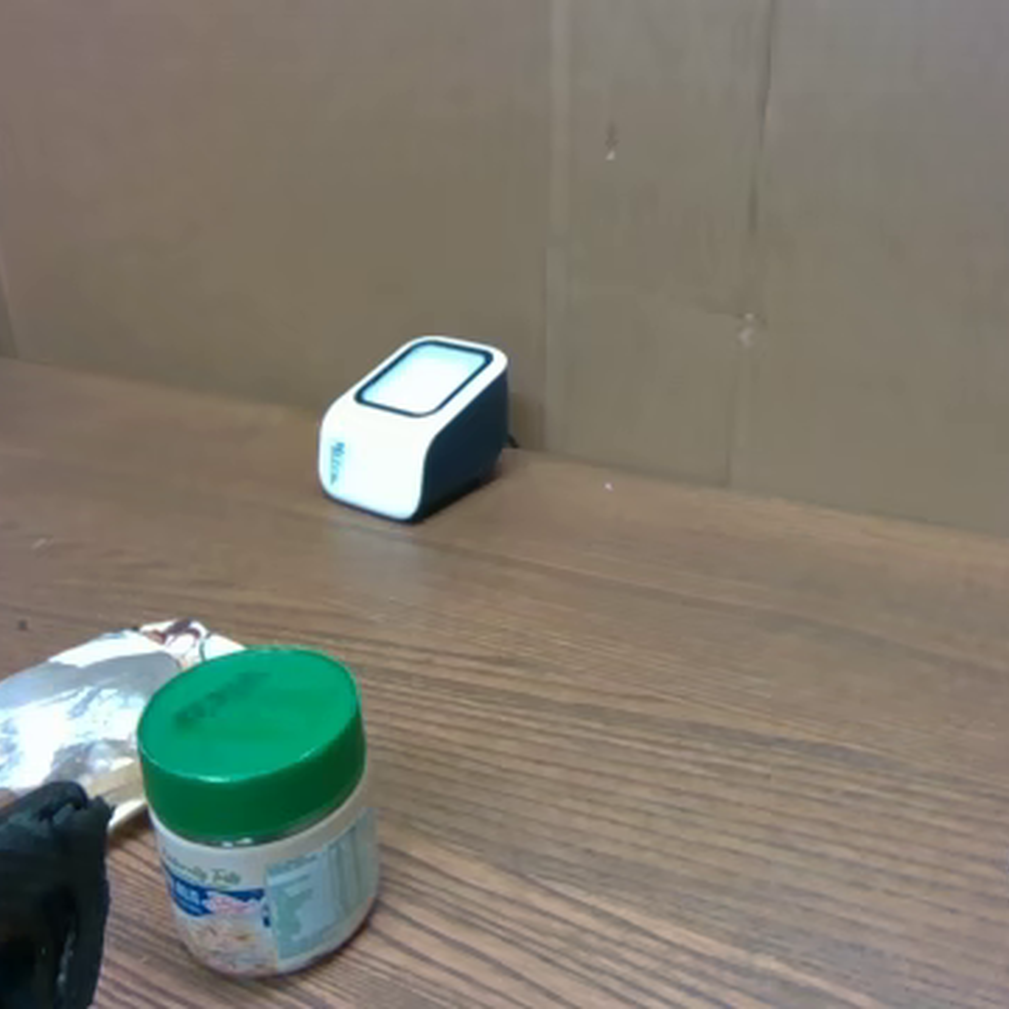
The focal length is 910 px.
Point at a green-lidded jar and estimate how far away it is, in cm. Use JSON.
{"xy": [250, 738], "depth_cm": 26.6}
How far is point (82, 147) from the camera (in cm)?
82.1
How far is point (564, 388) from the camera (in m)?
0.68
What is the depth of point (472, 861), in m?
0.33
